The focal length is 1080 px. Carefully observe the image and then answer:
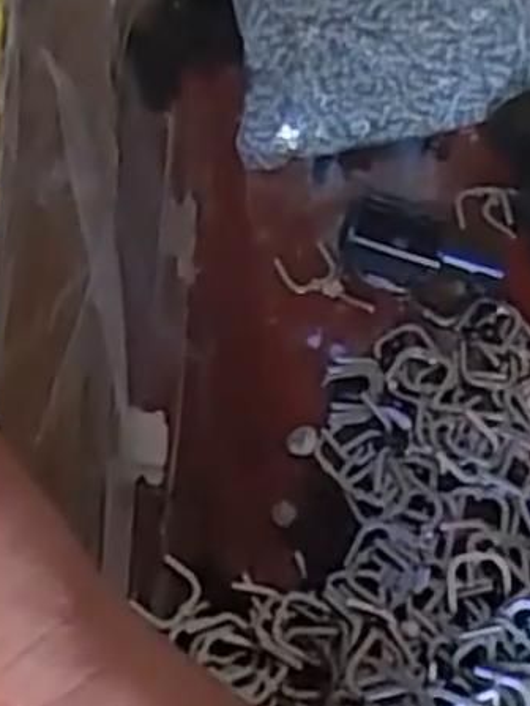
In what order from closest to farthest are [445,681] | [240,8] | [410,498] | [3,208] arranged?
[445,681] → [410,498] → [3,208] → [240,8]

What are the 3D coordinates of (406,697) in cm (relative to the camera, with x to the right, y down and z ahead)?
(3.5, 8.5, 28.0)

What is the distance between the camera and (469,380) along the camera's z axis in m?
0.34

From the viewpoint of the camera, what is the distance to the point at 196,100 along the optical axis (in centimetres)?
41.0

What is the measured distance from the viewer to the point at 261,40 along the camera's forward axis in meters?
0.40

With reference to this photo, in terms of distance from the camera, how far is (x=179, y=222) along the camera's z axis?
37.5cm

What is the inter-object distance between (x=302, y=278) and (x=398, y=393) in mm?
55

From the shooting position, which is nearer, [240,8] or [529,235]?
[529,235]

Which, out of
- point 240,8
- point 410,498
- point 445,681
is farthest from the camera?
point 240,8

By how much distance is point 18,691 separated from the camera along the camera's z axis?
0.23m

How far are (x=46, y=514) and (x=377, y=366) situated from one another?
0.13 meters

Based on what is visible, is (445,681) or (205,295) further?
(205,295)

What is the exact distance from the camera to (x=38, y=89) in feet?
1.27

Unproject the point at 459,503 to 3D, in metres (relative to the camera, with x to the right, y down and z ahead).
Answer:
(0.057, 0.043, 0.321)

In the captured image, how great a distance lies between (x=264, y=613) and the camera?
1.000ft

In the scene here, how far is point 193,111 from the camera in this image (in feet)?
1.33

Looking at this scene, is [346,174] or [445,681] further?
[346,174]

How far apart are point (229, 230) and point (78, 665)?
18.8cm

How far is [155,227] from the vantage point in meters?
0.38

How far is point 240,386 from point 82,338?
52 millimetres

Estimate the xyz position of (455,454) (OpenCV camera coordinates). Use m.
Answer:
(0.057, 0.030, 0.327)

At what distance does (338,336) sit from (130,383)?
0.07 meters

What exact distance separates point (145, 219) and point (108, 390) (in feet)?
0.25
